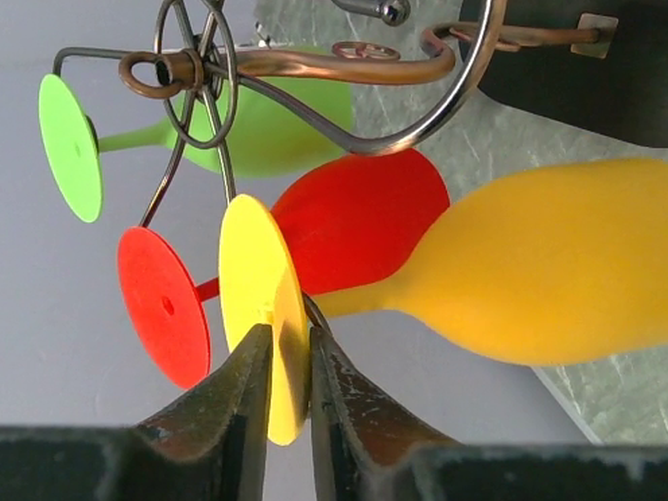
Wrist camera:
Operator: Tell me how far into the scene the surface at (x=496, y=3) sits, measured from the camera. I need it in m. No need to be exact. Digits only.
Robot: 0.09
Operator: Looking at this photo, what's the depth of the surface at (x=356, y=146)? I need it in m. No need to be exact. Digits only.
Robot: 0.12
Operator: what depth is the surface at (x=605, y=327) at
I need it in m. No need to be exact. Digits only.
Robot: 0.17
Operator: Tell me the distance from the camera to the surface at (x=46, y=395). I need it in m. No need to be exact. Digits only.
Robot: 0.34
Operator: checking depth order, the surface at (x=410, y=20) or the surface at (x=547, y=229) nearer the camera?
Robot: surface at (x=547, y=229)
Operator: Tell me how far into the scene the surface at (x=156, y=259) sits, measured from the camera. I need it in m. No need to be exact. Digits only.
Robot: 0.21
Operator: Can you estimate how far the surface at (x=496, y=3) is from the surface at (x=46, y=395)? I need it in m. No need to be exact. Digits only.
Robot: 0.36
